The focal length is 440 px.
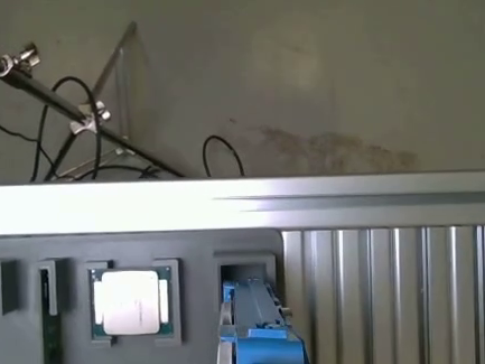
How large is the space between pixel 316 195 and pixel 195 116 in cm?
88.4

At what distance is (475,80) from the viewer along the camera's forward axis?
1.210 meters

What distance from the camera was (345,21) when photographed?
121.3cm

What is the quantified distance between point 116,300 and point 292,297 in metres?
0.121

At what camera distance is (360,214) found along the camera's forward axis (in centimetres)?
31.5

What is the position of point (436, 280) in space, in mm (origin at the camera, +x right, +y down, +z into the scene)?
(138, 70, 315)

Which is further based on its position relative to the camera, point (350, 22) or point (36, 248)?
point (350, 22)

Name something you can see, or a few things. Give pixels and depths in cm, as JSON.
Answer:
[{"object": "small square CPU chip", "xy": [131, 301], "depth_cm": 28.2}]

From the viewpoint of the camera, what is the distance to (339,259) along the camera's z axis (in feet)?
1.026

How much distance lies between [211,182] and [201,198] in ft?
0.042

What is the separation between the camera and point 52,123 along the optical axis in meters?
1.171

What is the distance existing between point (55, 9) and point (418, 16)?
966 mm

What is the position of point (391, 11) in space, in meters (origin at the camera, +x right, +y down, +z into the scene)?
(0.393, -0.449, 1.222)

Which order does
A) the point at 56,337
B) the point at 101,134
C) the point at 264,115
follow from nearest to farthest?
the point at 56,337, the point at 101,134, the point at 264,115

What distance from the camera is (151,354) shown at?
293 mm

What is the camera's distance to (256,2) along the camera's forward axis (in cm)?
120.6

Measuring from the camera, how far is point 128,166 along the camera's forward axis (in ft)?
3.498
